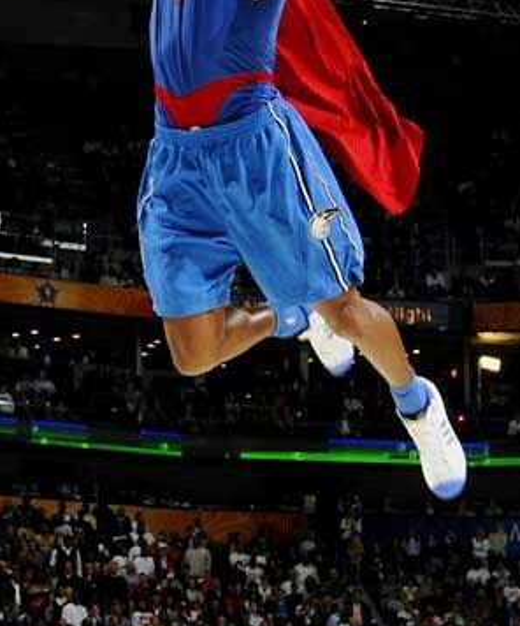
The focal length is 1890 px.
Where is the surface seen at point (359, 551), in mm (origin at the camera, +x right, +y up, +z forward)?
(1740, -4194, 33772)

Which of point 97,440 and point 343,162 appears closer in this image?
point 343,162

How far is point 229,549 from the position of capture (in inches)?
1300

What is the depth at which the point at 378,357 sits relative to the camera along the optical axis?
801cm

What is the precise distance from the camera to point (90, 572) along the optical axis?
29661 mm

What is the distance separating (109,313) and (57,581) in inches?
335

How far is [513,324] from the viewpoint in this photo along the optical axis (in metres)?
37.2

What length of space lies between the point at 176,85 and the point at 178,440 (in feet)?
90.2

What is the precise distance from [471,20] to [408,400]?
78.6 feet

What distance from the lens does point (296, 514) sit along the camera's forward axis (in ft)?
119

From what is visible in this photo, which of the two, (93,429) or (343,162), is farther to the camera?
(93,429)

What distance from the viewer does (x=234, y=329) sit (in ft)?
26.7

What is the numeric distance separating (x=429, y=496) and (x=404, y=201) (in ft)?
95.9

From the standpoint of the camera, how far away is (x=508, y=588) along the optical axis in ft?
105

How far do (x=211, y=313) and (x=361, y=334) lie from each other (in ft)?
2.10

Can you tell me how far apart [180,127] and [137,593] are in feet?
73.6

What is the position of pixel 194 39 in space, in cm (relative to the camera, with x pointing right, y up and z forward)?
(-27, 113, 778)

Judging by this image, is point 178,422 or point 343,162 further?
point 178,422

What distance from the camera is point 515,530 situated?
35.3m

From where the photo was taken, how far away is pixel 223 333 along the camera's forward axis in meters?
8.07

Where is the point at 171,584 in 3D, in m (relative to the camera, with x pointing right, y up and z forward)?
(-1.42, -4.31, 30.21)
